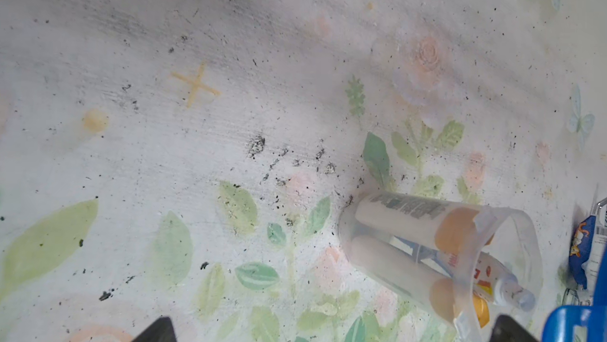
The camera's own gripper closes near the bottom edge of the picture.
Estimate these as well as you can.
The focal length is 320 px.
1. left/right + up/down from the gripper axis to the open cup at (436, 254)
right by 6.6 cm, down by 6.5 cm
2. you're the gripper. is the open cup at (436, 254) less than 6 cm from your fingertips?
no
